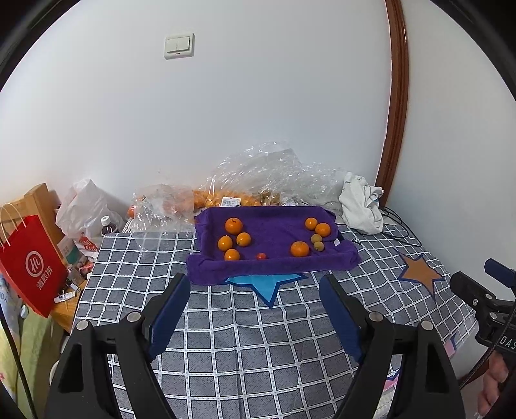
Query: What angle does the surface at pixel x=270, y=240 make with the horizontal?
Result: 2°
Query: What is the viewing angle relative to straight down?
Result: 59°
